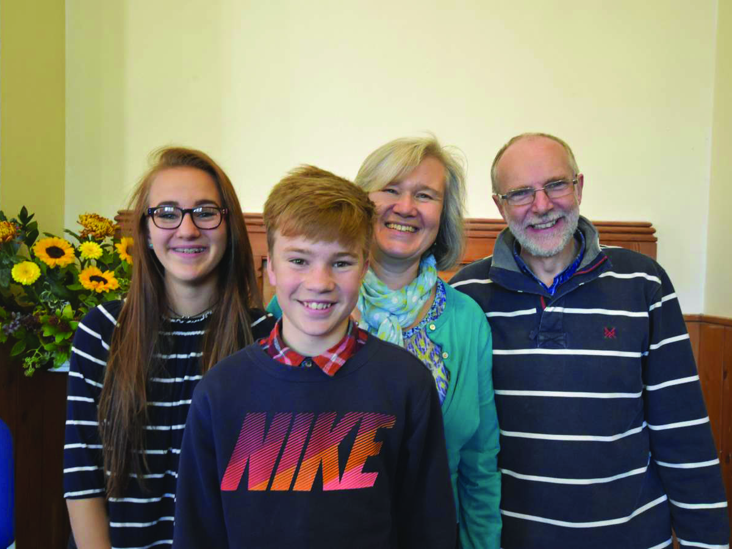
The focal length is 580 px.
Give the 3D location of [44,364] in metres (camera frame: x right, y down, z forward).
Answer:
(-1.18, 0.33, 2.15)

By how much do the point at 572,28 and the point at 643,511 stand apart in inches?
93.2

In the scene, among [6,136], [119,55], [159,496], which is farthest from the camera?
[119,55]

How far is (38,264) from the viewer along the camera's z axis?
2.06 m

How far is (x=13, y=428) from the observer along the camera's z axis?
2204mm

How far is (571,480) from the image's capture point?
1318mm

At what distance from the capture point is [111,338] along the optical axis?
125cm

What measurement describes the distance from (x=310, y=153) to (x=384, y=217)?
1.70 m

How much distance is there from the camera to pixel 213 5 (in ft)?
9.35

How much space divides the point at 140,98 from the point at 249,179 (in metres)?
0.65

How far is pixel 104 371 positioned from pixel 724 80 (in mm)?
2925

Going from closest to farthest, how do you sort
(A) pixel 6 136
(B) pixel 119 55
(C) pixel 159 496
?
(C) pixel 159 496, (A) pixel 6 136, (B) pixel 119 55

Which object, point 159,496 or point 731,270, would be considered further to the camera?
point 731,270

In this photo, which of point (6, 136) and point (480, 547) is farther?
point (6, 136)

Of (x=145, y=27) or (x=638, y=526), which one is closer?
(x=638, y=526)

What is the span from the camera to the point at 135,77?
112 inches

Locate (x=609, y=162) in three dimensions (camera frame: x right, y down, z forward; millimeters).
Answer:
(1222, -562, 2876)

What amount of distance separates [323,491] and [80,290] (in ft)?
4.94

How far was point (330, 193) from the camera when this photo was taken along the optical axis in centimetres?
104

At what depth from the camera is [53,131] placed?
2.73 meters

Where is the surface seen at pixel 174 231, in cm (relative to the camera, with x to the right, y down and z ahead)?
(-40, -9, 123)

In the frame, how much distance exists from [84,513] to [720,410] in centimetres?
259

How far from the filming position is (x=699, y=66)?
9.28ft
